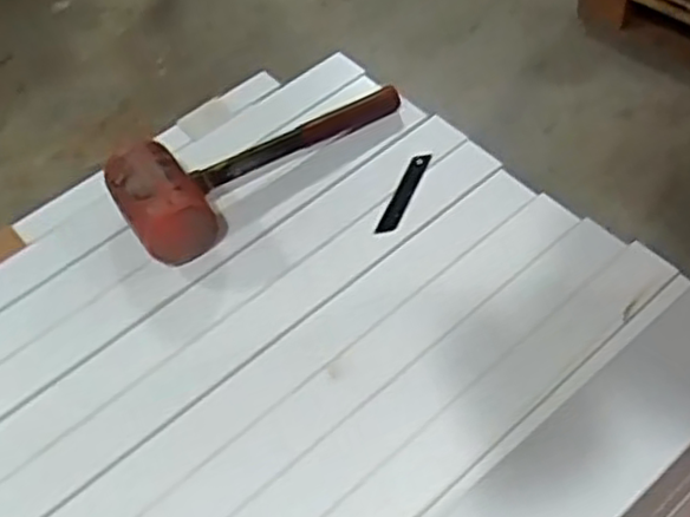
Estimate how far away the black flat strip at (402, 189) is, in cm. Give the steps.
Edges: (423, 154), (383, 234)
Actual span ≈ 8.4 cm
Apparent span = sqrt((423 - 383)^2 + (234 - 154)^2) = 89 px
Focal length ≈ 800 px
Distance from the camera = focal length * actual span / apparent span = 800 * 8.4 / 89 = 75.5 cm
